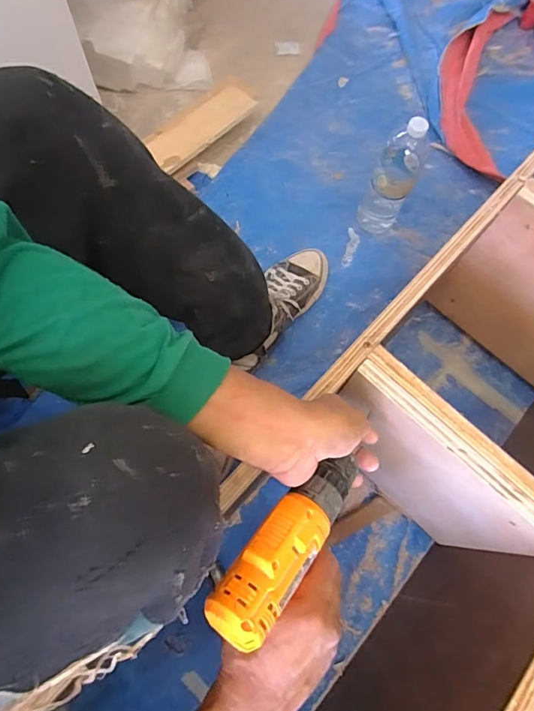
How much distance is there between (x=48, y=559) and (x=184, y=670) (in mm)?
526

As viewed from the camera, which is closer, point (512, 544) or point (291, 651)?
point (291, 651)

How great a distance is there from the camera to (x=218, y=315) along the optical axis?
0.636m

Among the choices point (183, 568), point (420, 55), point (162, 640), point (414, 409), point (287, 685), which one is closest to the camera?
point (183, 568)

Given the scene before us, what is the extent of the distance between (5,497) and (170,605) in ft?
0.401

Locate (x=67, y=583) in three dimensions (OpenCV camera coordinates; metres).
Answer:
(-0.101, 0.115, 0.232)

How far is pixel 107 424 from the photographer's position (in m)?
0.256

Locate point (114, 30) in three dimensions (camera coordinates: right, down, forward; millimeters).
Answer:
(-313, -669, 904)

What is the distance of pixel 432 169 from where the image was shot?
0.949 m

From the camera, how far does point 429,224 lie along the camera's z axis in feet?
2.947

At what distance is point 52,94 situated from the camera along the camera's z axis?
37.5 centimetres

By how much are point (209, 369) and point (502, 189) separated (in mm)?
444

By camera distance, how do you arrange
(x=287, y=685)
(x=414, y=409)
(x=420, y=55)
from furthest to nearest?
(x=420, y=55)
(x=414, y=409)
(x=287, y=685)

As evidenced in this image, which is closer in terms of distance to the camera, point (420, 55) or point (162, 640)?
point (162, 640)

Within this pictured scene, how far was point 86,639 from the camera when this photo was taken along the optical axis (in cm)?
27.1

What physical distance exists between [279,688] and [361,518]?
14.68 inches

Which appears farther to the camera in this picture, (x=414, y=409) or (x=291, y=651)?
(x=414, y=409)

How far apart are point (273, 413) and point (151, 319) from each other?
11.8 centimetres

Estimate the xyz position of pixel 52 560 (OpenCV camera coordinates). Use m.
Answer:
(-0.108, 0.104, 0.232)

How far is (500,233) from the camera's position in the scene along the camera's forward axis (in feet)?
2.004

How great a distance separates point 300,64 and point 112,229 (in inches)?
32.66

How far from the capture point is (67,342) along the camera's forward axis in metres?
0.304

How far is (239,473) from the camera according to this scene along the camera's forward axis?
42.5 centimetres
